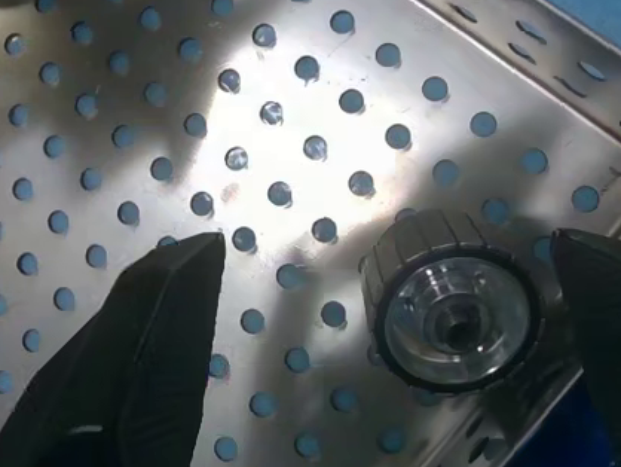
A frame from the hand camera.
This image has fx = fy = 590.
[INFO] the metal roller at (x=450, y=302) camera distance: 4.8 inches
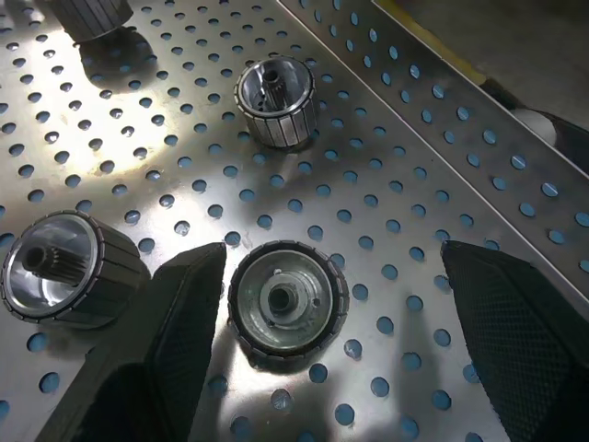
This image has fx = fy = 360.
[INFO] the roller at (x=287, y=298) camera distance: 4.2 inches
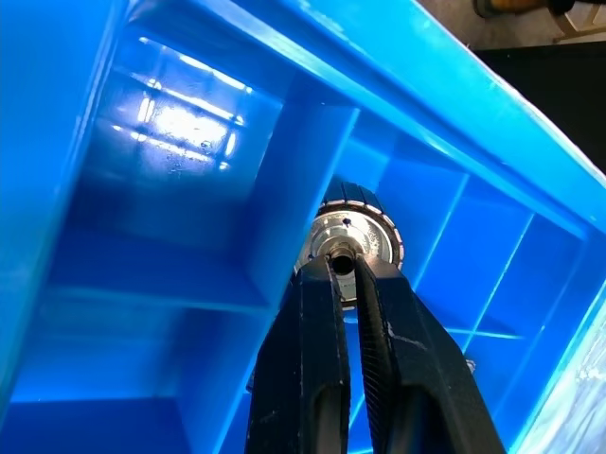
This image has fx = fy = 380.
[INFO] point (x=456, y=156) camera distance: 4.3 inches
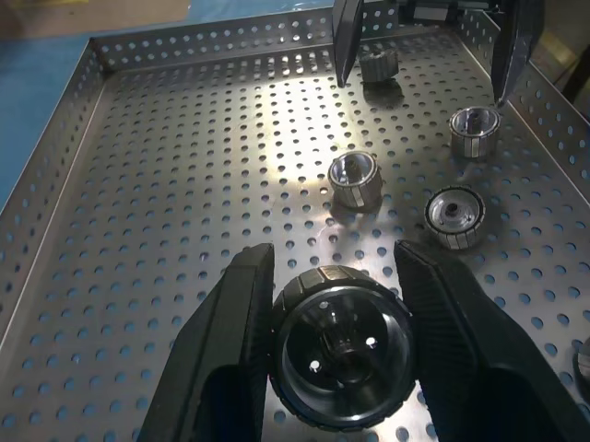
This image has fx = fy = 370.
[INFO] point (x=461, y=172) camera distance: 10.7 inches
